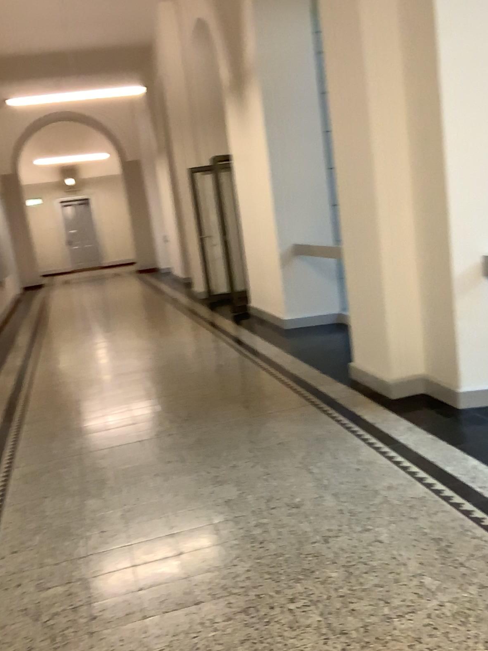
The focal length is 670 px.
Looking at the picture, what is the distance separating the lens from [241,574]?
2.65 metres

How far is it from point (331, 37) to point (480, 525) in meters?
3.36

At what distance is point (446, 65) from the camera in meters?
3.91

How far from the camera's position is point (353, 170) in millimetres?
4648

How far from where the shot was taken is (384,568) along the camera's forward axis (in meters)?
2.55

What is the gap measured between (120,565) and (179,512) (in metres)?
0.50

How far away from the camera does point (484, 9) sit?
3.83 m

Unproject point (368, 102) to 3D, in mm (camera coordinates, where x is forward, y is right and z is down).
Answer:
(4341, 808, -1439)

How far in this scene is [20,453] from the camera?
175 inches

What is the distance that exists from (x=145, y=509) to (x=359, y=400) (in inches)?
74.4

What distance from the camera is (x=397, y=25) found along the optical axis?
4.23 m

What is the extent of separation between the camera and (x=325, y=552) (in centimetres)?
273

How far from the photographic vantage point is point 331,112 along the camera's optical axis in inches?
189

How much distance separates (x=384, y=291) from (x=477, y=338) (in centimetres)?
71

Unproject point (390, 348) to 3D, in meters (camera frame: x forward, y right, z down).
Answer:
(4.65, 1.03, 0.16)

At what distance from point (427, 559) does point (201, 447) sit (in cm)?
186

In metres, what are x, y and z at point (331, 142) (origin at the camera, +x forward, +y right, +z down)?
(4.94, 0.65, -1.34)

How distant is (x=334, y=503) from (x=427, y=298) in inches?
71.0
